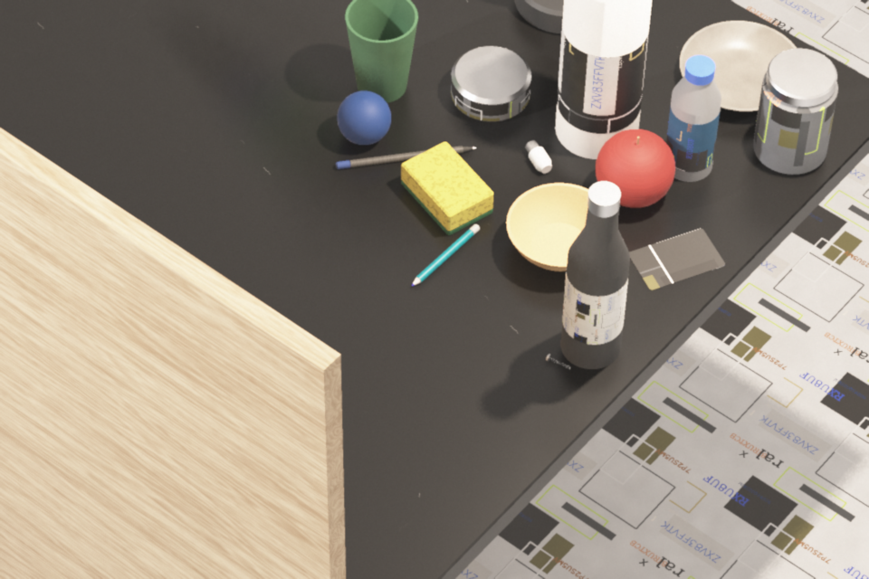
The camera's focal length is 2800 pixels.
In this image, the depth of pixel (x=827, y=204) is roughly 3.98 meters.
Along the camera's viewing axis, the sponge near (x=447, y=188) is 2.87 meters out.
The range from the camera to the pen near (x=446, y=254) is 2.85 meters.
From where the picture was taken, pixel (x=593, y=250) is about 2.64 meters away.
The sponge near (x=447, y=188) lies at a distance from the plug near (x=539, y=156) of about 0.11 meters.
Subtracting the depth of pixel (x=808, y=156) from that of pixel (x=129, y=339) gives -0.57 meters.
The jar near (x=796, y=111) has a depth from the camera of 2.85 meters.
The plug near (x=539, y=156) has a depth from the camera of 2.92 meters.
